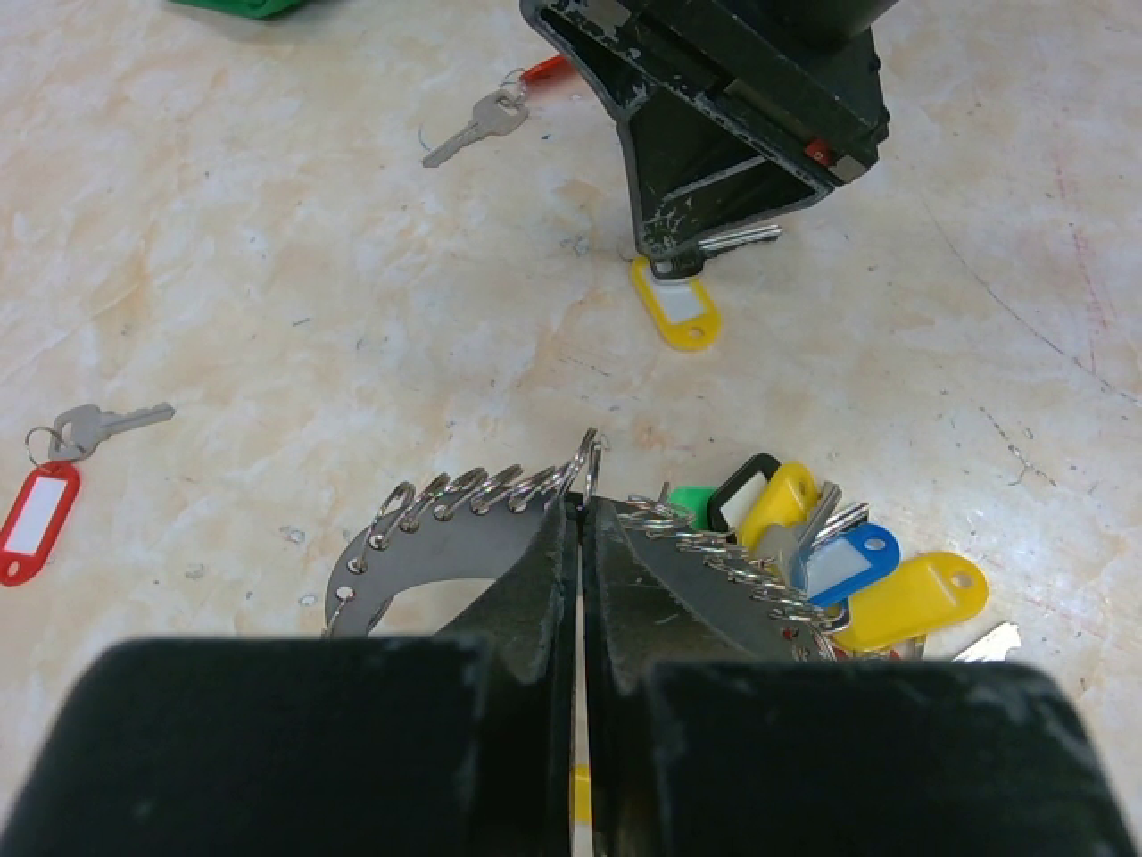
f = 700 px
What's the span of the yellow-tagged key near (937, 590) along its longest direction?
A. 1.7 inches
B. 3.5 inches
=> A.
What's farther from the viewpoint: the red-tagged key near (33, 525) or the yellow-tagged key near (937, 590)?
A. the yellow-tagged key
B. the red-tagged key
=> B.
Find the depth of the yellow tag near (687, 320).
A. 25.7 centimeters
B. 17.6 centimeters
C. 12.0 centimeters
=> A.
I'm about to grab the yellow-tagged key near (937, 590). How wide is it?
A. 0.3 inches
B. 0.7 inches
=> B.
